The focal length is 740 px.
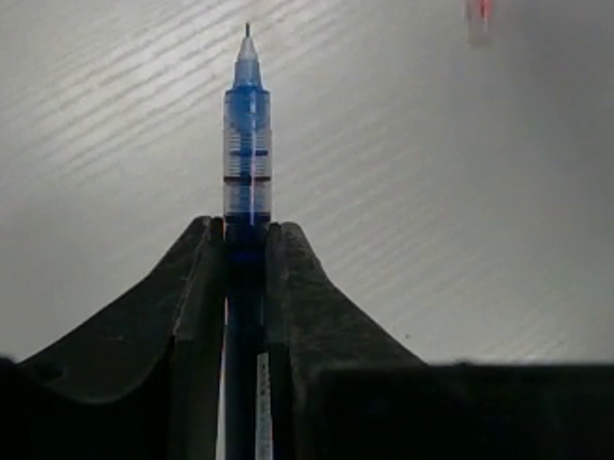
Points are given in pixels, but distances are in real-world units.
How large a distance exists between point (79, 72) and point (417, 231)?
0.397ft

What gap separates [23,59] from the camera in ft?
0.74

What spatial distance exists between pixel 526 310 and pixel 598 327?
2.6cm

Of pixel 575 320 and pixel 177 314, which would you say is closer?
pixel 177 314

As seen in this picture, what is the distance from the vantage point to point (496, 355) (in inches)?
9.58

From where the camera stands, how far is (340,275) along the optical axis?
0.24 m

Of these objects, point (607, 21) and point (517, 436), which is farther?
point (607, 21)

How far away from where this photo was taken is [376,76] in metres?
0.25

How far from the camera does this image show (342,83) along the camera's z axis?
24.6 cm

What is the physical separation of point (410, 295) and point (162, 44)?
4.51 inches

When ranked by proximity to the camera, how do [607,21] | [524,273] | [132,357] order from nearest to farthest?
1. [132,357]
2. [524,273]
3. [607,21]

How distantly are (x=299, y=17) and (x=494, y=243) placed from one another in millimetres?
100

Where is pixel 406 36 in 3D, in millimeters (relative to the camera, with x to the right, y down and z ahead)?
(35, -68, 253)

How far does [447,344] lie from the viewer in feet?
0.79

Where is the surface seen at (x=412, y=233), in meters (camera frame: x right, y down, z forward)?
(0.034, 0.001, 0.243)

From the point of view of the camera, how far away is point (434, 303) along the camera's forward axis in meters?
0.24

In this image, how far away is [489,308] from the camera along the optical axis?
0.804 feet

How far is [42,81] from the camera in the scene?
0.740 ft

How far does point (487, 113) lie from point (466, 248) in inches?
1.90

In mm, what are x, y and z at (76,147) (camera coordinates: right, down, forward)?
(-72, -26, 225)

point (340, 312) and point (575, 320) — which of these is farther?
point (575, 320)

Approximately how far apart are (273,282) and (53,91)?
0.15 meters

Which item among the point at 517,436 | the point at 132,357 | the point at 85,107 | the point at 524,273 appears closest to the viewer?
the point at 517,436
